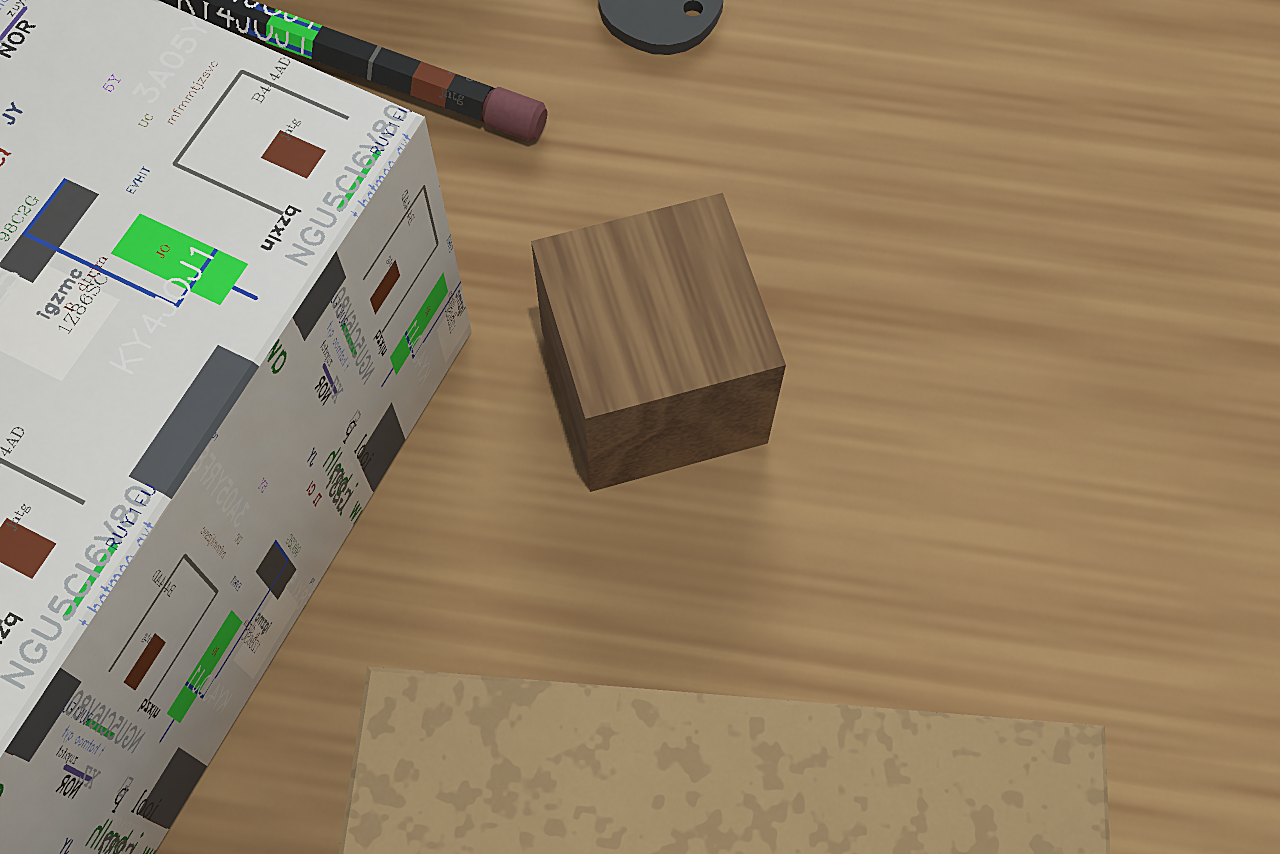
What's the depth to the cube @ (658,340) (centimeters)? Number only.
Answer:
23.8
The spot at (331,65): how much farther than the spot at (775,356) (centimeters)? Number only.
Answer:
5.6
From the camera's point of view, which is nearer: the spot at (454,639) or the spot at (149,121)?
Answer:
spot at (149,121)
